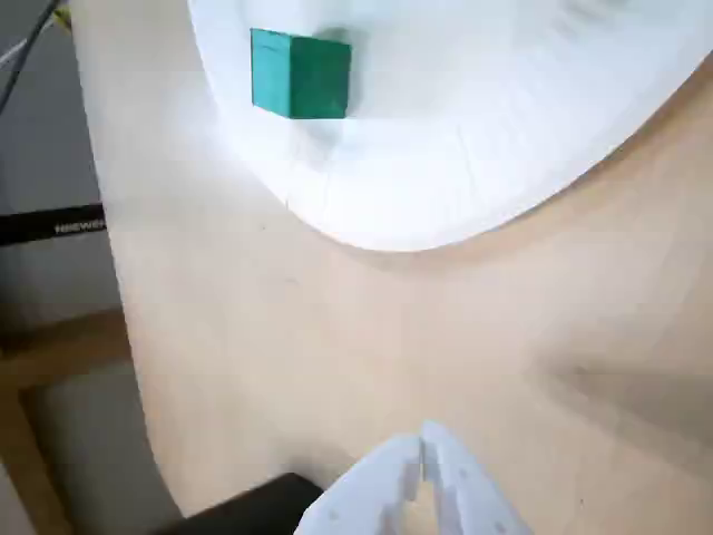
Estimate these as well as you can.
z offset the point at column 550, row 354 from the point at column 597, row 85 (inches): 0.8
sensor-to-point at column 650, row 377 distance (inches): 3.5
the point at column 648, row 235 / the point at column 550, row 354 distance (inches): 1.4
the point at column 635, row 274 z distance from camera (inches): 3.4
